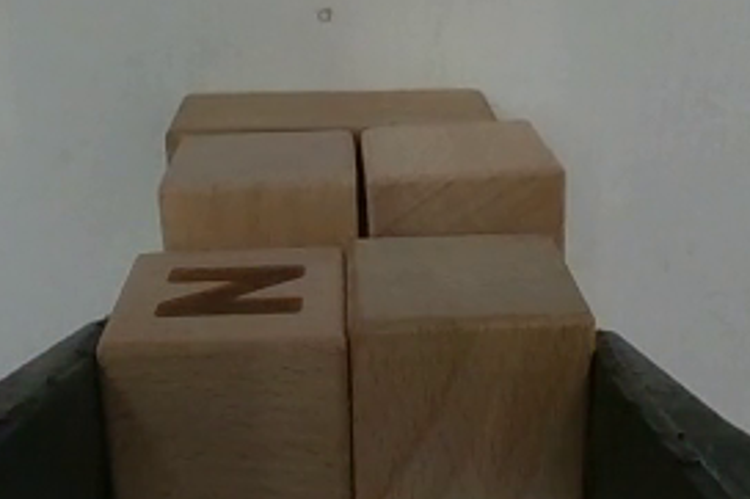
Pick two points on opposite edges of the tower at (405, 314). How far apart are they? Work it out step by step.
Real size: about 5.9 cm
Opposite edges: (107, 326), (587, 308)
Apparent size = sqrt((587 - 107)^2 + (326 - 308)^2) = 480 px
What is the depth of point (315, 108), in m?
0.20
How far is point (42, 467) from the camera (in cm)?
11.2
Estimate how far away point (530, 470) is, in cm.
13.7
